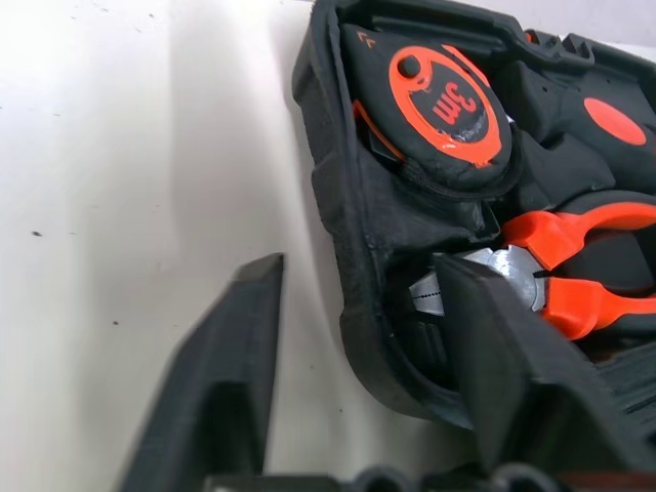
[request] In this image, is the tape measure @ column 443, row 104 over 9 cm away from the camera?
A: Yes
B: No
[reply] A: Yes
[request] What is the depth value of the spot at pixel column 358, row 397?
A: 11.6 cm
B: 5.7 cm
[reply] A: 11.6 cm
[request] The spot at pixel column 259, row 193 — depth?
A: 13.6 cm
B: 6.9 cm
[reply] A: 13.6 cm
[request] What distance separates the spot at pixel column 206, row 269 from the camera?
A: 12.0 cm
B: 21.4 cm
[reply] A: 12.0 cm
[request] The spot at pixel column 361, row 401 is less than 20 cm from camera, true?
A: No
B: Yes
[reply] B: Yes
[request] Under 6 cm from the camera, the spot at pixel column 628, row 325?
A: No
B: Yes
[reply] A: No
